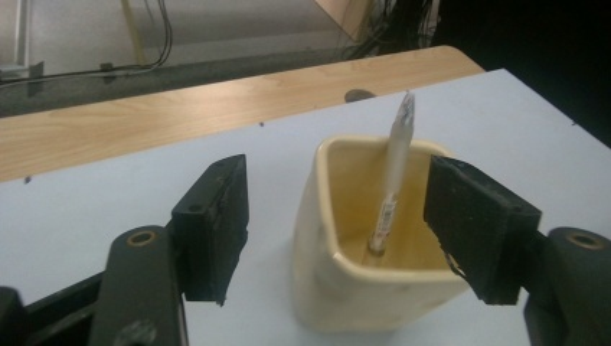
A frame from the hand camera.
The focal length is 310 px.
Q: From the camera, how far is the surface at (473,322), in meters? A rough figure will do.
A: 0.23 m
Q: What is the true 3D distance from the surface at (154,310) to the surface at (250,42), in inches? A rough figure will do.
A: 70 in
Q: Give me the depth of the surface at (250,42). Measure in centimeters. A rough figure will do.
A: 165 cm
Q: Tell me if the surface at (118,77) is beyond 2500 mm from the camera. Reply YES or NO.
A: NO
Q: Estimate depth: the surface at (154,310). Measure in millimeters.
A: 49 mm
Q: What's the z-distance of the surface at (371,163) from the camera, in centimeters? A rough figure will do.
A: 19 cm
